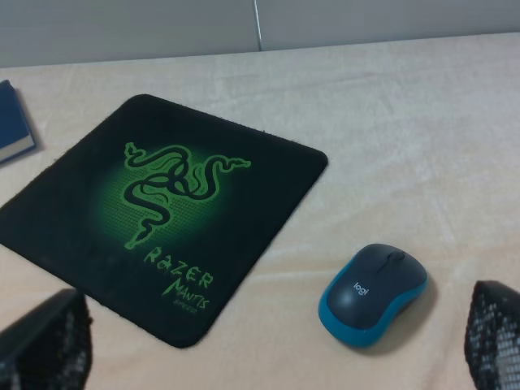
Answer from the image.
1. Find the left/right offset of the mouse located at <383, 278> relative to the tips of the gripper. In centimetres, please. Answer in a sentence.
The left-right offset of the mouse located at <383, 278> with respect to the end effector is 9.1 centimetres to the right.
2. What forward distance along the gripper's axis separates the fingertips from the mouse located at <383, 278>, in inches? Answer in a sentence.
In the pointing direction, the distance still to close between the jaws and the mouse located at <383, 278> is 8.8 inches.
